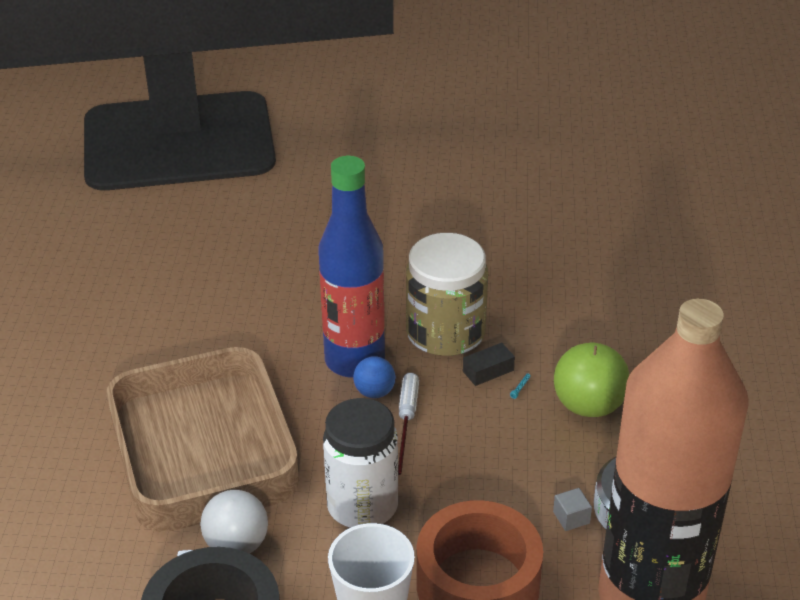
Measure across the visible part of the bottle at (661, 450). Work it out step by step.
Physical span ~ 8.6 cm
Endpoints: (618, 444), (735, 461)
Span in pixels = sqrt((735 - 618)**2 + (461 - 444)**2) = 118 px
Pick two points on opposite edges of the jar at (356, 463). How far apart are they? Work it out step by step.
Physical span ~ 6.1 cm
Endpoints: (325, 463), (397, 463)
Span in pixels = 397 - 325 = 72 px
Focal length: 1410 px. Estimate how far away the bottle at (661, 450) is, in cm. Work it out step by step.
Depth = focal length * physical span / span in pixels = 1410 * 8.6 / 118 = 102.8 cm
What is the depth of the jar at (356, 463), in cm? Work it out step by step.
Depth = focal length * physical span / span in pixels = 1410 * 6.1 / 72 = 119.5 cm
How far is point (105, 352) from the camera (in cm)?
140.3
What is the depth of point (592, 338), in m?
1.415
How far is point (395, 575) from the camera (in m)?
1.136
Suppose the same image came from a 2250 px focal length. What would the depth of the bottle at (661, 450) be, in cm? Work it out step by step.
Depth = focal length * physical span / span in pixels = 2250 * 8.6 / 118 = 164.0 cm
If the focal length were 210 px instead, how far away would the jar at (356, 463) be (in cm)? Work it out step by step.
Depth = focal length * physical span / span in pixels = 210 * 6.1 / 72 = 17.8 cm
